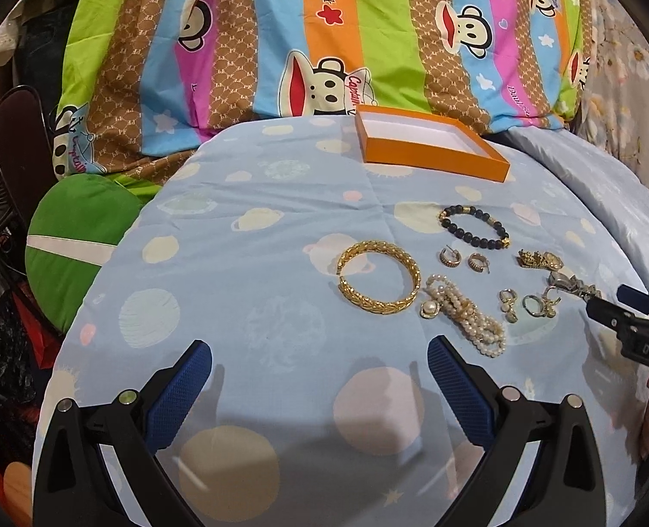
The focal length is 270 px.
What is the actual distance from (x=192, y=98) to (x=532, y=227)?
0.683 metres

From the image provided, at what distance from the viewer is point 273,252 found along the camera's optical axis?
193mm

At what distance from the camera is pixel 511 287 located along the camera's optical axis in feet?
0.558

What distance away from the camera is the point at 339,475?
3.65 inches

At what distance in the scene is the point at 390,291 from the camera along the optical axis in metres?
0.169

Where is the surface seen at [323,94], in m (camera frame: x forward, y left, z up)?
(0.466, 0.000, 0.346)

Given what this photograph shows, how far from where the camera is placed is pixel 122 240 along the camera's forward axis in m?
0.201

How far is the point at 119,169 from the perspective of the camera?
0.391 meters

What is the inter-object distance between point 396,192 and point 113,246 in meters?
0.430

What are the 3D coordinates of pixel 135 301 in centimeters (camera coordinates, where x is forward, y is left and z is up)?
(15.5, 13.6, -2.8)

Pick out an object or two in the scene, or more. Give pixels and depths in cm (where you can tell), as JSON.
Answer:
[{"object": "green cushion", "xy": [80, 258]}, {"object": "black bead bracelet", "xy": [475, 226]}, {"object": "bedspread", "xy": [248, 249], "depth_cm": 19.4}, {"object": "empty orange box", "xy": [429, 144]}, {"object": "gold bangle", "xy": [378, 284]}, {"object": "striped monkey-print quilt", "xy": [274, 60], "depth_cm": 44.8}]

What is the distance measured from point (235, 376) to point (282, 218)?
137mm

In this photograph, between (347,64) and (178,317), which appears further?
(347,64)

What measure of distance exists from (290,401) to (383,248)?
0.126m

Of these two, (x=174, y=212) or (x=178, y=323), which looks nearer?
(x=178, y=323)

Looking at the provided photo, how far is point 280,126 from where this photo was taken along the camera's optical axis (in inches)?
15.92

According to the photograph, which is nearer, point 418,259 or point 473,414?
point 473,414

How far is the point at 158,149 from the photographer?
0.452 metres
